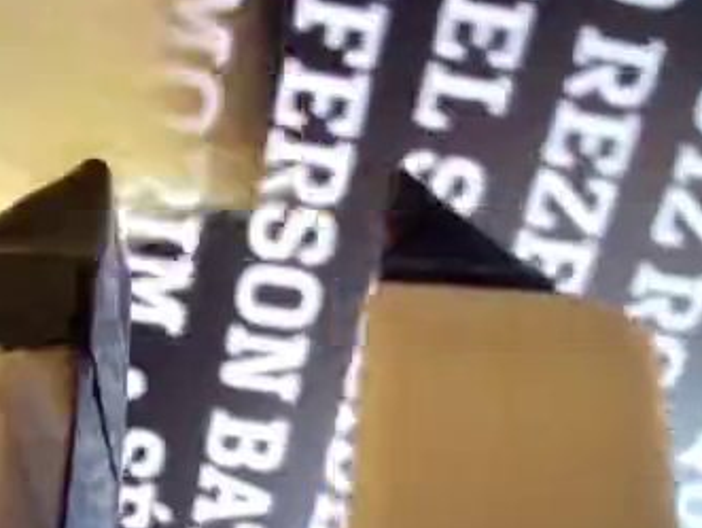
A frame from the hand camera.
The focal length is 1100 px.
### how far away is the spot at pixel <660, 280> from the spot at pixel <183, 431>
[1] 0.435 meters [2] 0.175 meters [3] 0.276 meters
[2] 0.175 meters

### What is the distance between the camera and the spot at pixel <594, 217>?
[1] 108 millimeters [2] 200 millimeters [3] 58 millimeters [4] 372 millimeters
[4] 372 millimeters

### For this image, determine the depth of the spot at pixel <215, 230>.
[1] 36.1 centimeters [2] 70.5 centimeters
[1] 36.1 centimeters

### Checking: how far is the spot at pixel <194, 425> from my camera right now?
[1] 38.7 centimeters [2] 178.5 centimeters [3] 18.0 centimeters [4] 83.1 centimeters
[1] 38.7 centimeters

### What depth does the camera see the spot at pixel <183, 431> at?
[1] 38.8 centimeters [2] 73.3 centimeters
[1] 38.8 centimeters

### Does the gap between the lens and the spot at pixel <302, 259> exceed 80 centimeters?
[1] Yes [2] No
[2] No

